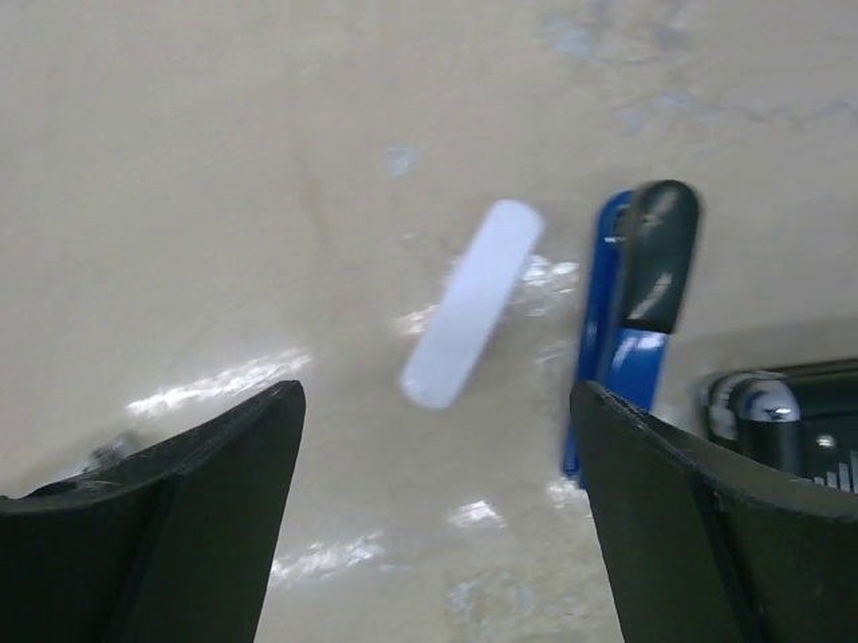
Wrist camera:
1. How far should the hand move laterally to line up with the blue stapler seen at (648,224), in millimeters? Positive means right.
+88
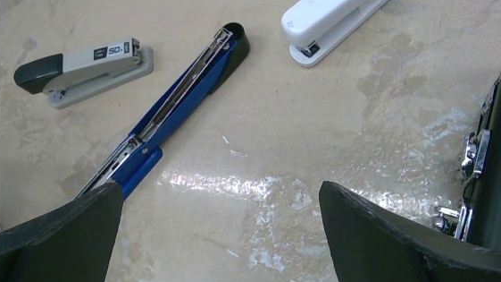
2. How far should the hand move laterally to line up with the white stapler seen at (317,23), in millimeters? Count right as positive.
+72
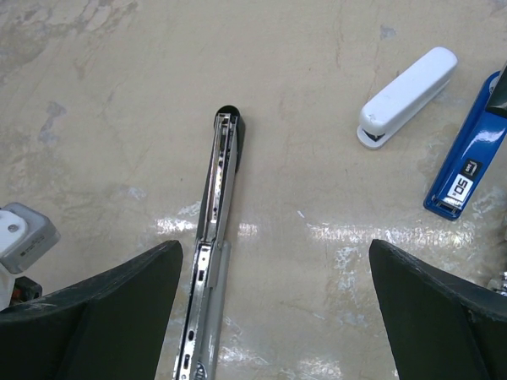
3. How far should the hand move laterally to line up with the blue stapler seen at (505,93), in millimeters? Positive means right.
+181
